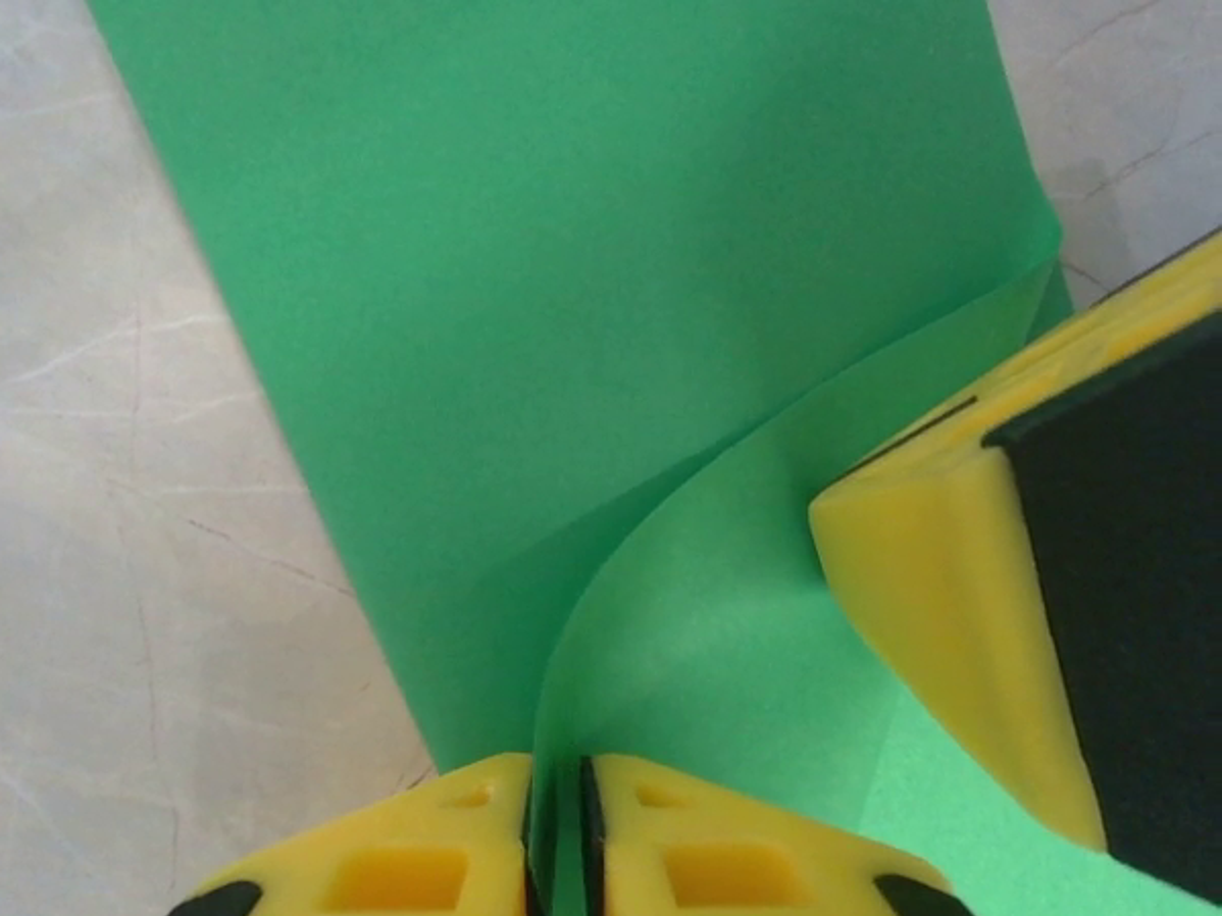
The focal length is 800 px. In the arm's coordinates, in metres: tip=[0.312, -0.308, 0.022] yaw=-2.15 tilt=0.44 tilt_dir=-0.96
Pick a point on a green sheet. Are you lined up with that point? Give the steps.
Green sheet: pixel (557, 264)
Going straight down, the gripper lands at: (563, 793)
Error right in the picture ~ -0.001 m
Error up in the picture ~ 0.060 m
Picture right, in the arm's axes = (cos(yaw), sin(yaw)) = (cos(-2.15), sin(-2.15)) = (-0.547, -0.837)
Picture up, in the arm's axes = (-sin(yaw), cos(yaw)) = (0.837, -0.547)
Move = error right * picture right + error up * picture up = -0.001 * (-0.547, -0.837) + 0.060 * (0.837, -0.547) = (0.051, -0.032) m
New position = tip + move = (0.312, -0.308) + (0.051, -0.032) = (0.363, -0.340) m
Length of the move = sqrt(0.051**2 + (-0.032)**2) = 0.060 m
Lined up (within 0.02 m)? 0.060 >= 0.02, so no
